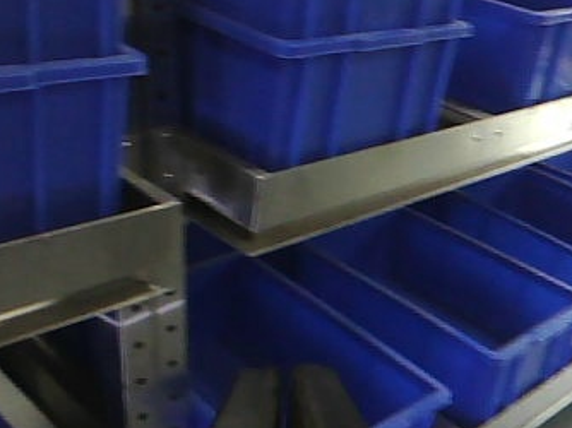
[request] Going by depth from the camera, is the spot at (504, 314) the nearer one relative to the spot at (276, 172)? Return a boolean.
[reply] False
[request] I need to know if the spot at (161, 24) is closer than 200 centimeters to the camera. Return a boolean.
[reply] True
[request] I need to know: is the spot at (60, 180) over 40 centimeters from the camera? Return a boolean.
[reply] True
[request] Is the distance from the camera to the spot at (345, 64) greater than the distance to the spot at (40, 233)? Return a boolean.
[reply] True
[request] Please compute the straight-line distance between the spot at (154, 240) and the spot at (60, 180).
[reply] 12.3 centimeters.
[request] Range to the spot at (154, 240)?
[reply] 85.7 centimeters.
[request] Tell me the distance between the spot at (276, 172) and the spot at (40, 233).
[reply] 29.5 centimeters.
